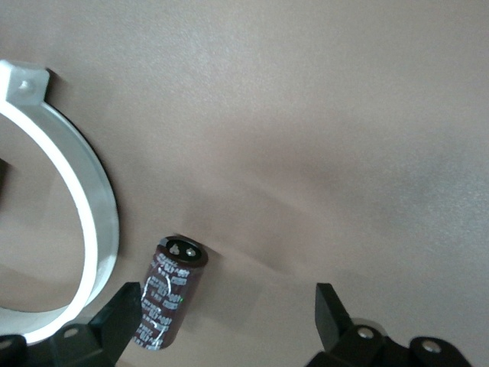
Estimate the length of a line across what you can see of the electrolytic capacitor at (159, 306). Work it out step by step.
Actual size ≈ 6.7 cm
Endpoints: (142, 347), (189, 238)
Size in pixels = √((189 - 142)² + (347 - 238)²) = 119 px
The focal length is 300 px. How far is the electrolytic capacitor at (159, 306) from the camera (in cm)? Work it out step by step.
Distance from the camera = focal length × actual size / size in pixels = 300 × 6.7 / 119 = 16.9 cm
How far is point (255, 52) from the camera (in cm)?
15.2
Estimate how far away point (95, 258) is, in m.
0.170
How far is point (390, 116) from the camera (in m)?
0.151
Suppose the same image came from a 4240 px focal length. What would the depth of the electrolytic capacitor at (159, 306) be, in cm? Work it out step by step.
Distance from the camera = focal length × actual size / size in pixels = 4240 × 6.7 / 119 = 238.7 cm
